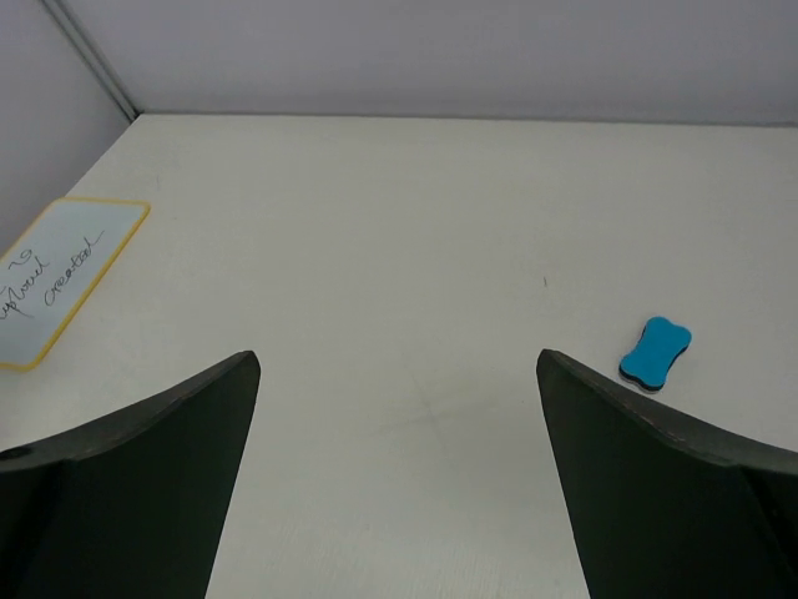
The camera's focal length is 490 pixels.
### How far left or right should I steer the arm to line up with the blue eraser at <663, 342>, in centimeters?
24.6 centimeters right

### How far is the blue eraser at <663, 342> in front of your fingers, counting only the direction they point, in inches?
7.0 inches

